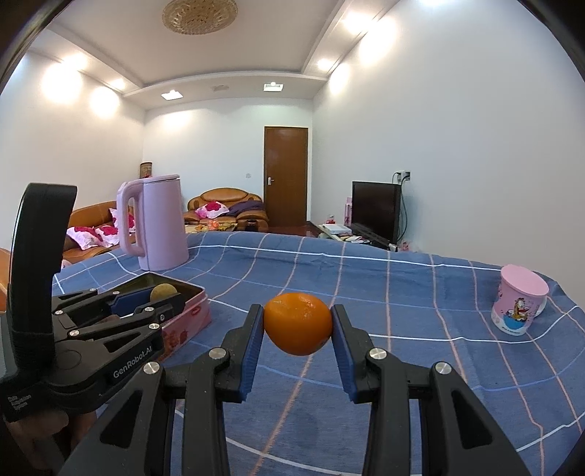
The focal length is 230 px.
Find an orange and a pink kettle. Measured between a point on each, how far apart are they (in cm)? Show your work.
Orange: pixel (297, 319), depth ≈ 10.5 cm
Pink kettle: pixel (159, 248), depth ≈ 44.0 cm
Offset across the image ≈ 30.8 cm
Depth offset = 44.0 - 10.5 = 33.5 cm
Distance = sqrt(offset across the image^2 + depth offset^2) = sqrt(30.8^2 + 33.5^2) = 45.5 cm
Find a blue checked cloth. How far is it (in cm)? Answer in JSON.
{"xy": [421, 306], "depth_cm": 31.4}
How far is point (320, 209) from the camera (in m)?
3.811
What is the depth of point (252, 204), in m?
3.621
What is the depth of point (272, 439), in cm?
12.9
